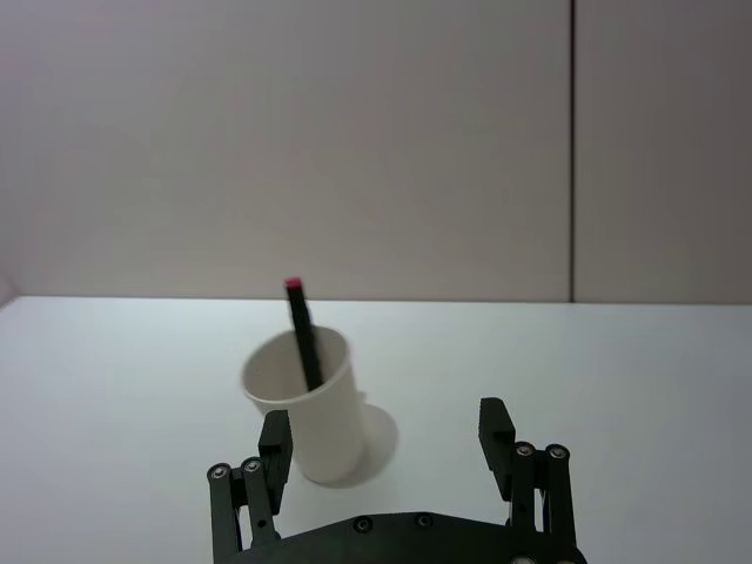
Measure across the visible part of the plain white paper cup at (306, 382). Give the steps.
Real size ≈ 12.1 cm
Edge pixels: (274, 337), (360, 455)
Apparent size = sqrt((360 - 274)^2 + (455 - 337)^2) = 146 px
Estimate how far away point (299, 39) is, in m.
0.443
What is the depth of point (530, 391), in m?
0.418
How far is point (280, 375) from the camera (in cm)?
36.0
